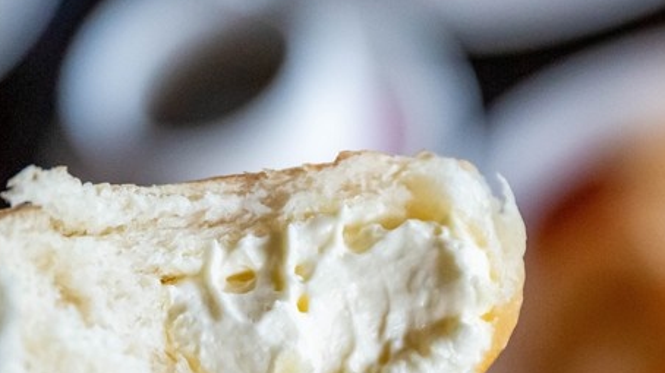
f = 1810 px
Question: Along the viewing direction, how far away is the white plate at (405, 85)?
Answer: 62 cm

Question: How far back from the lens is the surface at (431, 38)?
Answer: 63 cm

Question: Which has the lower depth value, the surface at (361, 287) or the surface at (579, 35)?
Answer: the surface at (361, 287)

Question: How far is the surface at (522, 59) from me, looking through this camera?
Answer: 63 cm

